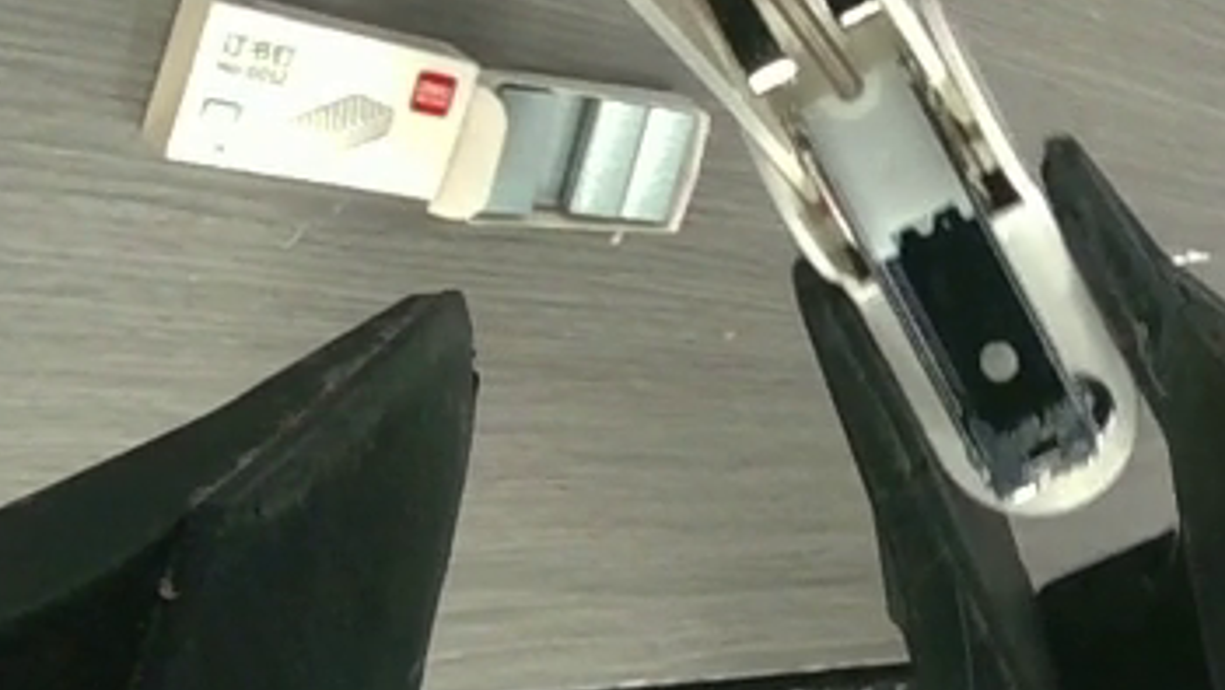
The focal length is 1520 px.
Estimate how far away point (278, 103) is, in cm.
27.7
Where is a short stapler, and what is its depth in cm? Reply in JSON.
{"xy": [827, 54], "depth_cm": 16.6}
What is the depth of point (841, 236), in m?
0.18
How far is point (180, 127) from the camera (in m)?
0.27
